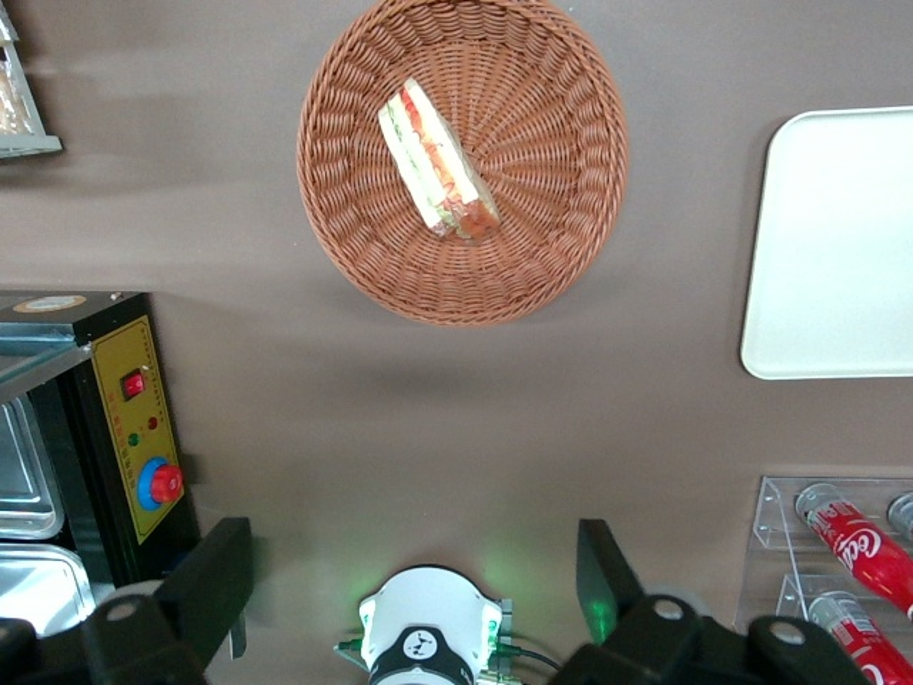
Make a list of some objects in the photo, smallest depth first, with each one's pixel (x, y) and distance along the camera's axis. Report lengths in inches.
wrapped sandwich: [448, 194]; 17.0 in
brown wicker basket: [531, 99]; 19.8 in
red soda bottle: [878, 562]; 21.1 in
white tray: [830, 293]; 22.2 in
metal container: [30, 508]; 22.4 in
metal container: [47, 587]; 23.4 in
red soda bottle: [840, 614]; 23.5 in
clear acrylic rack: [788, 567]; 27.0 in

